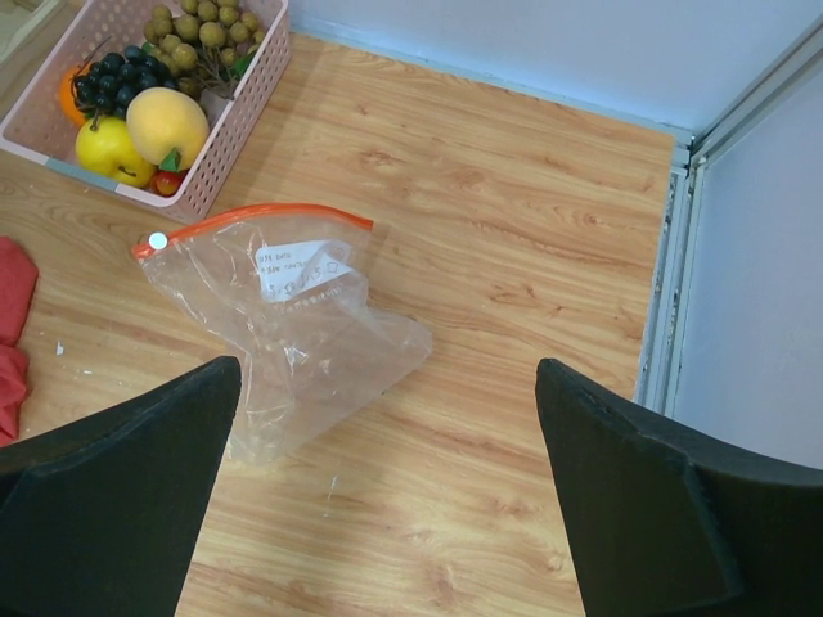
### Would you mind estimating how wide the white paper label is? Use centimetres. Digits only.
4.6

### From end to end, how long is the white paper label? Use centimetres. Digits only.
8.1

